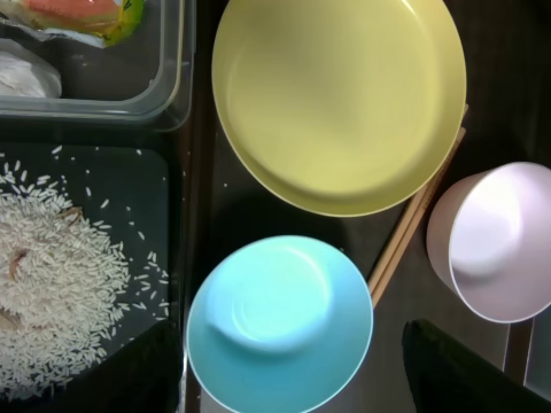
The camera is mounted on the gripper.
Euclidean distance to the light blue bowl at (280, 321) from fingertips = 190 mm
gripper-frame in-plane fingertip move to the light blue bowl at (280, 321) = left: 6 mm and down: 127 mm
